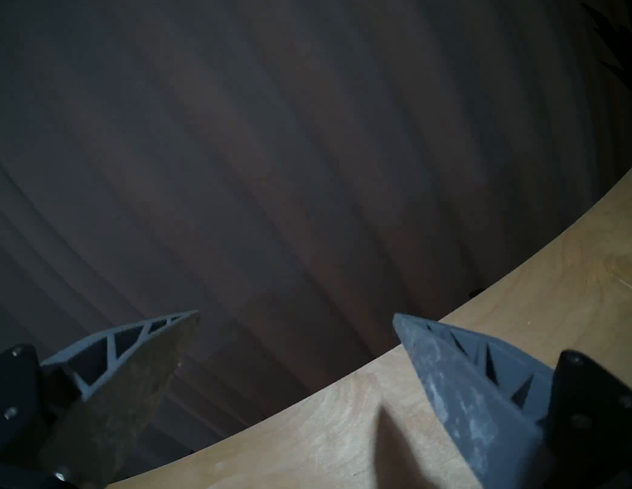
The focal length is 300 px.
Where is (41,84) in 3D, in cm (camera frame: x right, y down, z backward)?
(-60.4, -35.3, -49.5)

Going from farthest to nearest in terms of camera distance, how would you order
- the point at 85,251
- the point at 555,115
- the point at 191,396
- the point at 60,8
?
the point at 191,396 → the point at 555,115 → the point at 85,251 → the point at 60,8

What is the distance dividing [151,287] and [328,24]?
2.534ft

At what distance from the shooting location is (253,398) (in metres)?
1.018

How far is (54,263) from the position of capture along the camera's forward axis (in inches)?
25.88

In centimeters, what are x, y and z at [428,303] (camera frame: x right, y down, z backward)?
(37.1, 19.6, -97.6)

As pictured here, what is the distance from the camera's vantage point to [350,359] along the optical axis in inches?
40.47

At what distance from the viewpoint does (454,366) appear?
77 millimetres

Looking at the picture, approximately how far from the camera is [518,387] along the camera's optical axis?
6.7cm

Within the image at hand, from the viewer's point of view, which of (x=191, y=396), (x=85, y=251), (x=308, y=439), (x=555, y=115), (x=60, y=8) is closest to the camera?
(x=308, y=439)

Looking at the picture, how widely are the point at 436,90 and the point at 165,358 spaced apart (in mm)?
780

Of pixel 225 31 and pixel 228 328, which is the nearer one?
pixel 225 31

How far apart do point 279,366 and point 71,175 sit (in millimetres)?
819

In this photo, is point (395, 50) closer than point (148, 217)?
Yes

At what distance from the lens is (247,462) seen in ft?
0.762

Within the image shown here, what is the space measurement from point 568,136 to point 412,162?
21.33 inches

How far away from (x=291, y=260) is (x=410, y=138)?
435 mm

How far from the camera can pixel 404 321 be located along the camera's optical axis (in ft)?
0.351

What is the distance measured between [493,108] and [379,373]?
2.533ft

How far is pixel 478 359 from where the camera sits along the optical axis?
0.259ft

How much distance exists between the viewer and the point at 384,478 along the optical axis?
0.176 meters

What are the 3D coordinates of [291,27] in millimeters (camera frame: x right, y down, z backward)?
(-46, -450, -555)

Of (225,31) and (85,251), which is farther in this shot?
(85,251)
